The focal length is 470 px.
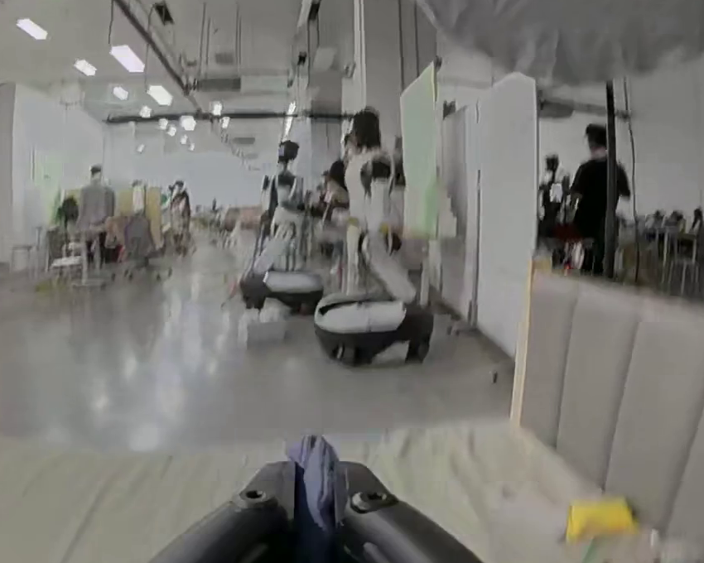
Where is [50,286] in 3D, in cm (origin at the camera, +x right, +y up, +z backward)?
(-374.4, -7.6, -507.1)

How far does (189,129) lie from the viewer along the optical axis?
22.067 ft

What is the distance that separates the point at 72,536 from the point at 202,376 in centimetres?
214.0

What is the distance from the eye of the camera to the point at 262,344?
10.715 ft

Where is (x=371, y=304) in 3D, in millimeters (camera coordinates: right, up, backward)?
(120, -139, -2863)

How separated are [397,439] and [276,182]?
3.166m

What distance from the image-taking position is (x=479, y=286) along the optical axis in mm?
3377

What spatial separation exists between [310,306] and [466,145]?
181.6 cm

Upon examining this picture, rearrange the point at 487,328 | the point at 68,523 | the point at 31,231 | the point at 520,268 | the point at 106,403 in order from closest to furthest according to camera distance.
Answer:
the point at 68,523 → the point at 106,403 → the point at 520,268 → the point at 487,328 → the point at 31,231

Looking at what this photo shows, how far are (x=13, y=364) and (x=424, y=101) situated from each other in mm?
3861

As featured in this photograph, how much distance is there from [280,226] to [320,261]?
1.579 ft

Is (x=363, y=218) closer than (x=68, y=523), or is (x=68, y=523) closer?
(x=68, y=523)

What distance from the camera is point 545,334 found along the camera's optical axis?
0.894 metres

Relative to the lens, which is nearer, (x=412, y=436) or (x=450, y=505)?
(x=450, y=505)

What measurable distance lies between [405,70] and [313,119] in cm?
184.2

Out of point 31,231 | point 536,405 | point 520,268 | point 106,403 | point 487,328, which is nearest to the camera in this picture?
point 536,405

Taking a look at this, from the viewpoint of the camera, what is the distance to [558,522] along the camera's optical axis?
2.062 feet

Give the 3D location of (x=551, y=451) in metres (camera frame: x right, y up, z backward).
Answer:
(0.398, -0.335, -0.845)

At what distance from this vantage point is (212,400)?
2347mm

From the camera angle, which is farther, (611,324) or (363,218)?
(363,218)

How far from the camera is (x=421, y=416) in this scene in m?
2.146

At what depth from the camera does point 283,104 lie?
7402 mm

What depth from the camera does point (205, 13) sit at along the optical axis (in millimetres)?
6896
